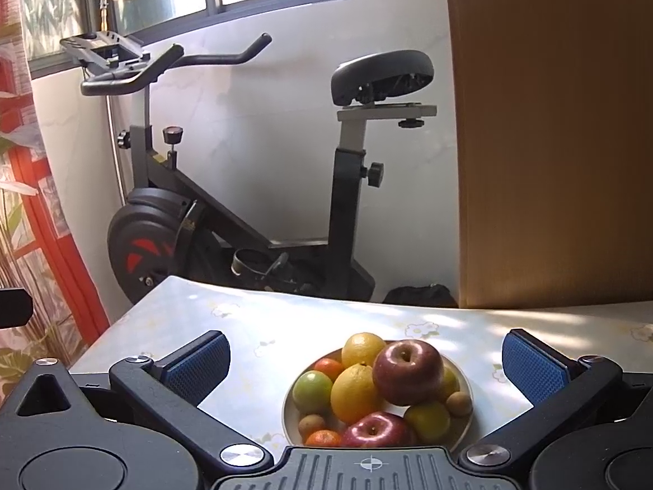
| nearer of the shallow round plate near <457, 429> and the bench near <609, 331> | shallow round plate |
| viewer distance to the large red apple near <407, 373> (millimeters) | 355 |
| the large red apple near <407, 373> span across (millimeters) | 65 |
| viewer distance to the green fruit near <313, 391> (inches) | 16 |
